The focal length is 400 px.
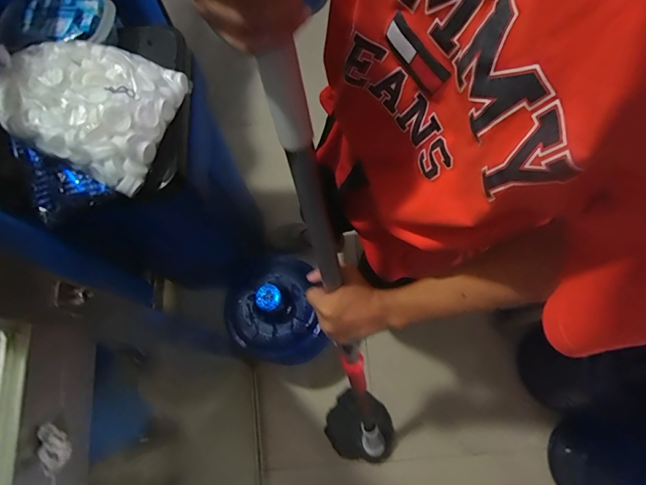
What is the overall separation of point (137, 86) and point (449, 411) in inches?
47.44

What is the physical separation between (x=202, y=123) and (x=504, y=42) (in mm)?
628

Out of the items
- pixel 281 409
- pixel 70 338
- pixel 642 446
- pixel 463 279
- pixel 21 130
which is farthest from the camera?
pixel 281 409

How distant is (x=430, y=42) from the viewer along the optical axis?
0.885 ft

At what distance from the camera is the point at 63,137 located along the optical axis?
0.53 meters

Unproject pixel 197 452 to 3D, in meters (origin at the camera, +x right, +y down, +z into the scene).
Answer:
(-0.365, 0.613, 1.184)

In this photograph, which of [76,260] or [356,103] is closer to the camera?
[356,103]

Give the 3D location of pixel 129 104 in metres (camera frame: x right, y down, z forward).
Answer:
(-0.260, -0.186, 0.538)

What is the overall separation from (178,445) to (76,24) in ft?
3.55

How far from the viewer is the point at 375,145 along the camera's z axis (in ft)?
1.28

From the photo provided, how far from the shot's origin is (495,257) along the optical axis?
40.9 cm

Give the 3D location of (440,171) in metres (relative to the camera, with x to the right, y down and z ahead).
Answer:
(0.101, -0.060, 0.334)

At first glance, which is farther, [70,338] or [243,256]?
[243,256]

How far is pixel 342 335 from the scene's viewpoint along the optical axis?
508mm

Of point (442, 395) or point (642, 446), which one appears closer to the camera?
point (642, 446)

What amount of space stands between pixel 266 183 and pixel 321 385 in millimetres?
799

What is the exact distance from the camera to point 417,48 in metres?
0.28

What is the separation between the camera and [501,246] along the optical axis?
0.41 metres

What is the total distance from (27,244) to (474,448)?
4.159 feet

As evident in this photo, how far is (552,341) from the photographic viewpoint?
31.2cm

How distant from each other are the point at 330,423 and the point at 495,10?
1.18m

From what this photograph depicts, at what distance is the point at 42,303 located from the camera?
0.34 metres

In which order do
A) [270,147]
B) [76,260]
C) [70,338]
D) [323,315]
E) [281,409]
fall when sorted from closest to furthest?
[70,338] < [323,315] < [76,260] < [281,409] < [270,147]
